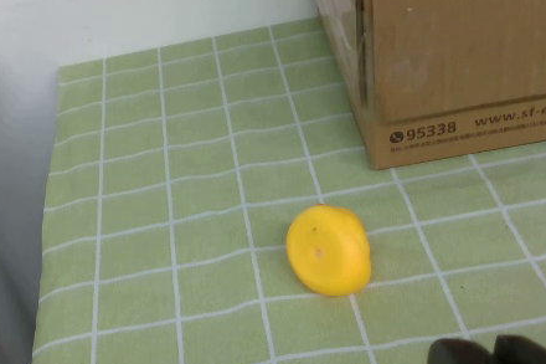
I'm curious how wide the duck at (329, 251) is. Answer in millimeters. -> Roughly 48 millimeters.
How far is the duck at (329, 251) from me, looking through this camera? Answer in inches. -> About 16.1 inches.
